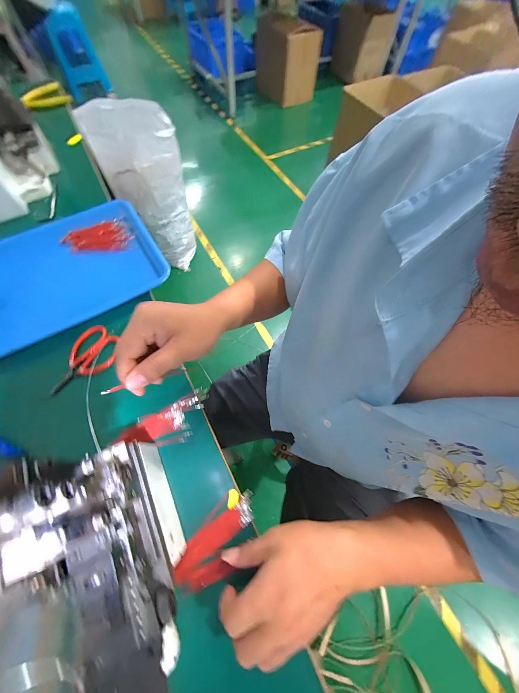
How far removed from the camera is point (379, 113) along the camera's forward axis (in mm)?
1564

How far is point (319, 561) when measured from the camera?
226 millimetres

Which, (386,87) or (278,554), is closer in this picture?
(278,554)

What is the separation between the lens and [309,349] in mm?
330

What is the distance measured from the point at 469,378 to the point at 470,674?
4.232 ft

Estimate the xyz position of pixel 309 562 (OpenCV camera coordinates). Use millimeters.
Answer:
(47, 205, 225)

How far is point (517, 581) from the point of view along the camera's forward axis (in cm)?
23.7

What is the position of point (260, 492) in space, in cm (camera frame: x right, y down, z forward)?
(0.5, 55.6, 90.8)

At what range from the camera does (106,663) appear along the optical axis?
0.537ft

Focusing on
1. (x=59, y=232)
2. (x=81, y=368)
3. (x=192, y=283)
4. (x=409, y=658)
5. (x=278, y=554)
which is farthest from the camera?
(x=192, y=283)

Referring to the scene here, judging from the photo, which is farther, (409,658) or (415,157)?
(409,658)

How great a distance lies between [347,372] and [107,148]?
3.879ft

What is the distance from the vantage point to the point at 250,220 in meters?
1.480

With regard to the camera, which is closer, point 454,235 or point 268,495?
point 454,235

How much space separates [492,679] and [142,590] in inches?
50.98

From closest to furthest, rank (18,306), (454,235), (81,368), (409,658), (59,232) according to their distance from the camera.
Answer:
(454,235), (81,368), (18,306), (59,232), (409,658)

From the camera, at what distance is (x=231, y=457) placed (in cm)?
78.4

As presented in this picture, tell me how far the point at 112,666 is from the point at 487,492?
1.038 ft

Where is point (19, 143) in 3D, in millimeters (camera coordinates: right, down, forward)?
(-491, -413, 486)

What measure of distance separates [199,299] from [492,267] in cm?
142.0

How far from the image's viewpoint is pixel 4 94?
0.490m

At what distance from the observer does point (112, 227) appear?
48.8 cm

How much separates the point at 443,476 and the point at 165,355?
0.297 metres
